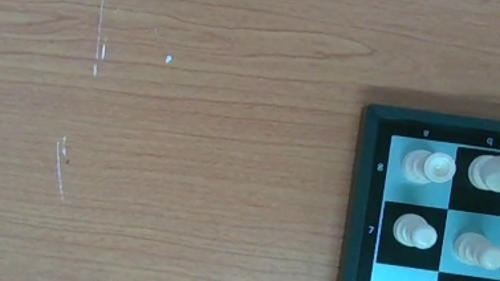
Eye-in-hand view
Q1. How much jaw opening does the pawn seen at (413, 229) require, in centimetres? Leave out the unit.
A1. 1.5

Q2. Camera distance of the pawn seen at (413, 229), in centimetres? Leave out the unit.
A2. 24.3

